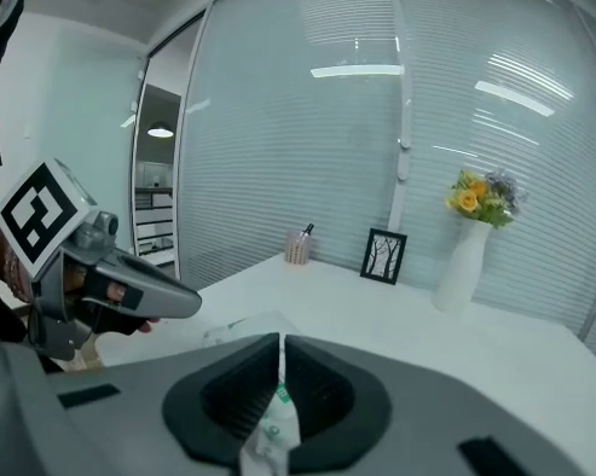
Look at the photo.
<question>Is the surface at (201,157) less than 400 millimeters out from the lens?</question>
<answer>Nope.</answer>
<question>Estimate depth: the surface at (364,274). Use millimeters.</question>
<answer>540 millimeters.</answer>
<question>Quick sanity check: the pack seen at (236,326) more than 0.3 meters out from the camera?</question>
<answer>Nope.</answer>
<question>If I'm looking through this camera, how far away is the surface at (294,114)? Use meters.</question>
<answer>0.607 meters.</answer>
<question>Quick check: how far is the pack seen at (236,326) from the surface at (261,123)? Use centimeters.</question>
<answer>73.6 centimeters.</answer>
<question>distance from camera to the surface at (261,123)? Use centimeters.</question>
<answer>66.1 centimeters.</answer>
